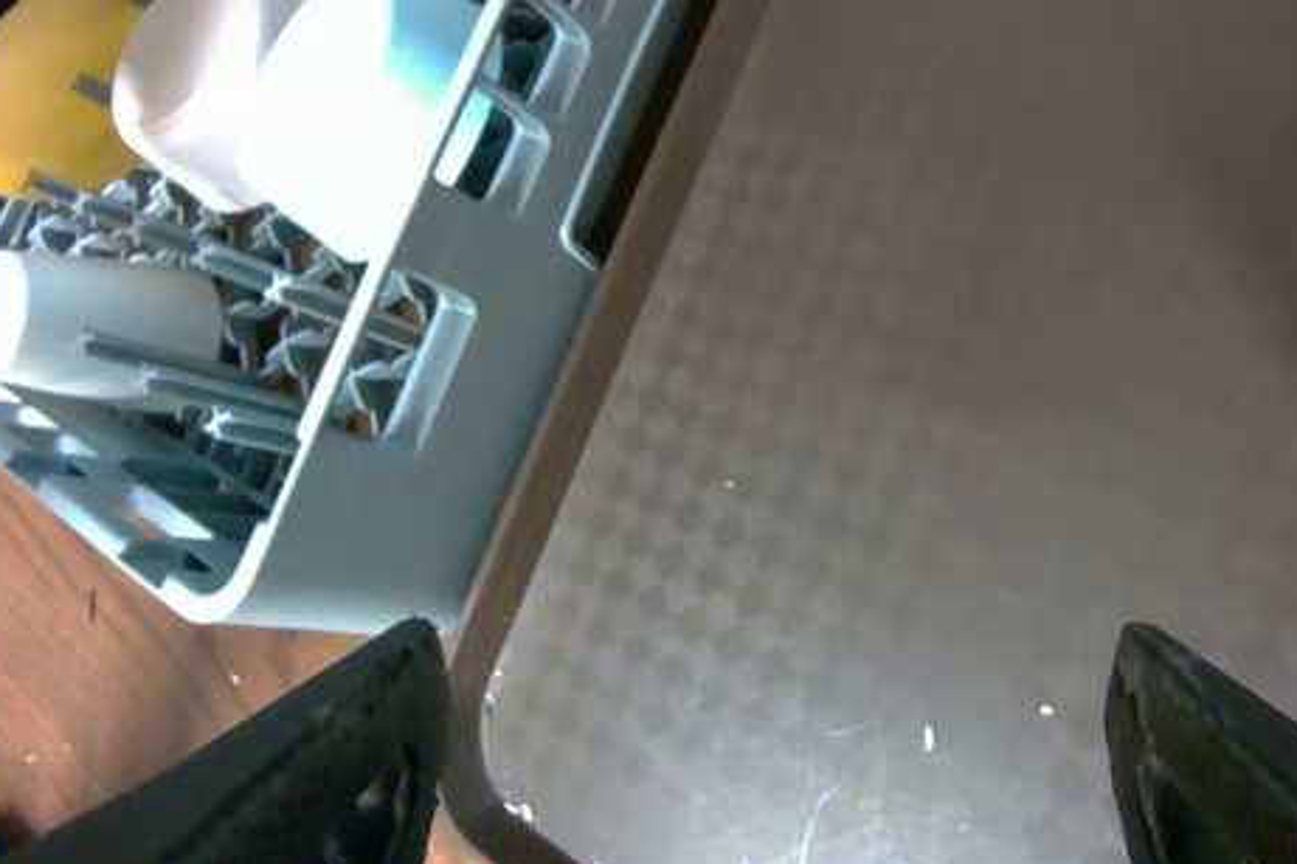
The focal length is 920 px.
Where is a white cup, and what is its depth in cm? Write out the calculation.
Position in the image: (46, 299)
Opposite edges: (80, 394), (96, 260)
Span in the image = sqrt((96 - 80)^2 + (394 - 260)^2) = 135 px
True span ≈ 6.2 cm
Depth = focal length * true span / span in the image = 920 * 6.2 / 135 = 42.3 cm
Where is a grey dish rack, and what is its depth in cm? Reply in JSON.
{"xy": [288, 496], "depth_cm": 29.2}
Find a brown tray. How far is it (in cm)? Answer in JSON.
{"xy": [1107, 271], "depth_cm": 29.5}
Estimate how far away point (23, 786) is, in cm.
46.8
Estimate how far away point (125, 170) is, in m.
0.459
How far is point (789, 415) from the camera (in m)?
0.330
